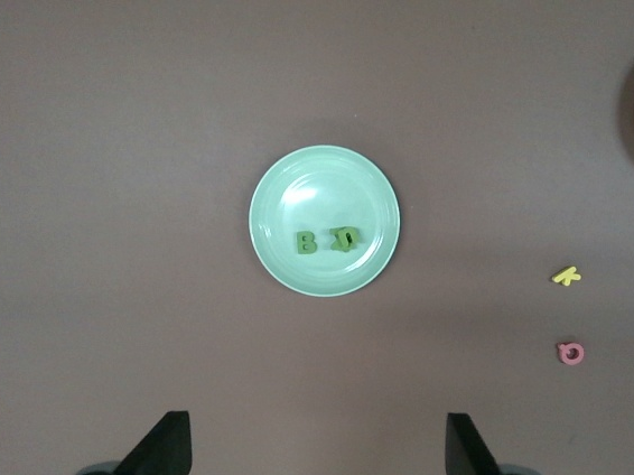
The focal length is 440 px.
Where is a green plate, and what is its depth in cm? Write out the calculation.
Pixel: (325, 206)
Endpoints: (271, 167), (377, 273)
Size in pixels = √((377 - 271)² + (273 - 167)²) = 150 px
True size ≈ 19.9 cm
Depth = focal length × true size / size in pixels = 440 × 19.9 / 150 = 58.4 cm
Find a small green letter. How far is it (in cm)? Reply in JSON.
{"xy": [305, 238], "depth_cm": 59.9}
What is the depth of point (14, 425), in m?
0.652
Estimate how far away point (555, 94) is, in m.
0.572
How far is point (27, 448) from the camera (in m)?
0.658
